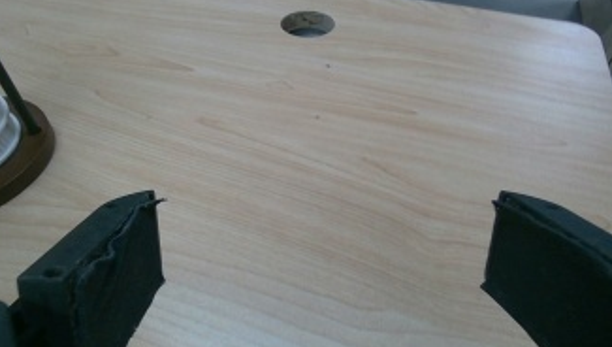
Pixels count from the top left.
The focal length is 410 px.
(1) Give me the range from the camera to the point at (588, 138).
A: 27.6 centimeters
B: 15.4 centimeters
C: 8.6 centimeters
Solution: A: 27.6 centimeters
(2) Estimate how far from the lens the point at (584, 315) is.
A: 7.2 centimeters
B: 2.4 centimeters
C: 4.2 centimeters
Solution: A: 7.2 centimeters
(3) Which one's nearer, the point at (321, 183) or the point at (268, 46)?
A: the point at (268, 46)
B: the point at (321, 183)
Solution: B: the point at (321, 183)
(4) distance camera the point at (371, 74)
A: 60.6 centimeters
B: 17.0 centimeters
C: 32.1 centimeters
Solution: C: 32.1 centimeters
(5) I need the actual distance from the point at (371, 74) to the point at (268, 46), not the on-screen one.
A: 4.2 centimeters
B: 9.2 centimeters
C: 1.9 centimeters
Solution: B: 9.2 centimeters
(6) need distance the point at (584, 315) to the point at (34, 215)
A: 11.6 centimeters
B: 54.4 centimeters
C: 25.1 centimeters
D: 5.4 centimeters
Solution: C: 25.1 centimeters
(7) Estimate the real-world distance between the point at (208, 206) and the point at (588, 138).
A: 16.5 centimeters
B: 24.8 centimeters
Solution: B: 24.8 centimeters
